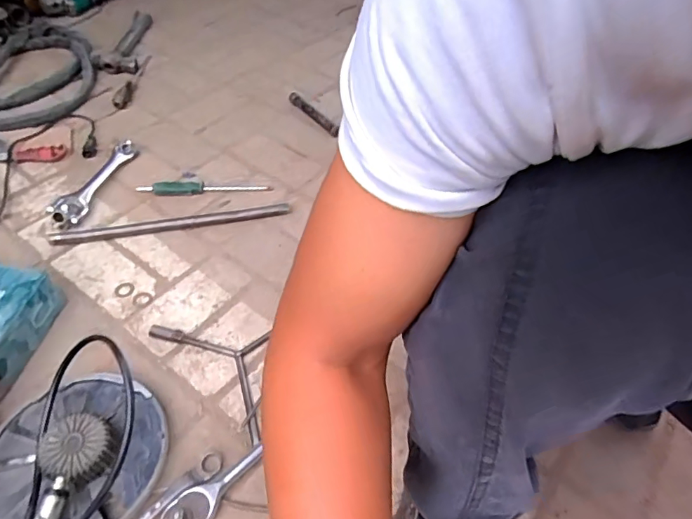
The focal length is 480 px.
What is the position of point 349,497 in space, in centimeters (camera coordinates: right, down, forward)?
(0.2, 13.1, 26.2)

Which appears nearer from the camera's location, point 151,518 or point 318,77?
point 151,518

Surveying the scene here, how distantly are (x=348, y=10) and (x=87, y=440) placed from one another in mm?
1448

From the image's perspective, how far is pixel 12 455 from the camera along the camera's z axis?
1.776 ft

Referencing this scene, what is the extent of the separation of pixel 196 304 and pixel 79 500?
29.4 cm

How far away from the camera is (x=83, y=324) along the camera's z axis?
0.698 metres

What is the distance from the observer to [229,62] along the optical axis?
1308 millimetres

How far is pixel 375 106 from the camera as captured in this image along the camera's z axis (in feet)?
0.620

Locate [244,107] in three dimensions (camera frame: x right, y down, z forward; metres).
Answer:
(-0.240, -0.360, 1.133)

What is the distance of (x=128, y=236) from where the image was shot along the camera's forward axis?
81.9cm

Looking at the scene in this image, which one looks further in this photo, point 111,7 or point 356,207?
point 111,7

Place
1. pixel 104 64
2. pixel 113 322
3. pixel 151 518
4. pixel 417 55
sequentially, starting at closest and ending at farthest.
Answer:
pixel 417 55 → pixel 151 518 → pixel 113 322 → pixel 104 64

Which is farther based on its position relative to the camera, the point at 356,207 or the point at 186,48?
the point at 186,48

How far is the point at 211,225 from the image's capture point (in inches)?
33.26

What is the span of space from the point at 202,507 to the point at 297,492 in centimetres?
32.5

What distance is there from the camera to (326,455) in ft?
0.889

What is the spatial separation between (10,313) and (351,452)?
562 millimetres

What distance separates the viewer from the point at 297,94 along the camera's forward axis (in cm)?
115.0

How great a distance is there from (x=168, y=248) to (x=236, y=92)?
0.542 m

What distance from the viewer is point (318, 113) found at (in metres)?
1.107

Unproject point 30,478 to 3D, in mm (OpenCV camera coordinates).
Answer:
(-349, 242, 529)

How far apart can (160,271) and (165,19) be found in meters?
1.031

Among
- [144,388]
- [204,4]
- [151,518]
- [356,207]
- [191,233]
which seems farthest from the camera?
[204,4]
